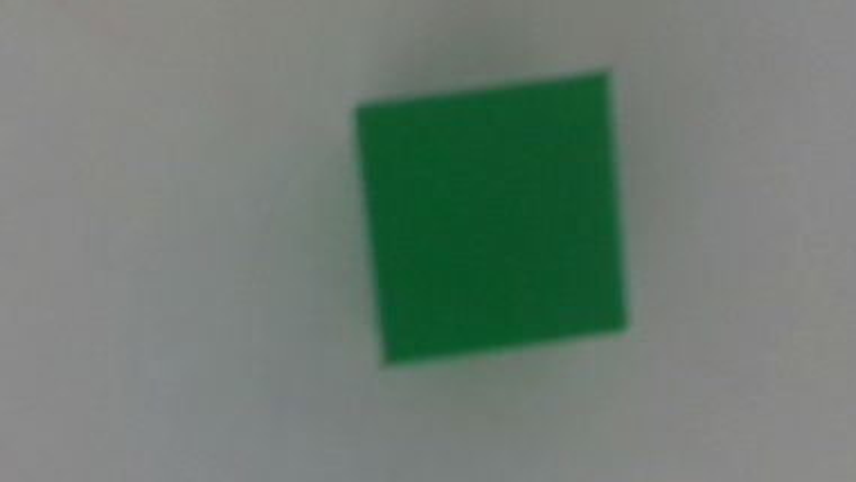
open gripper how much for the green cube? Measure in centimeters.
=> 5 cm
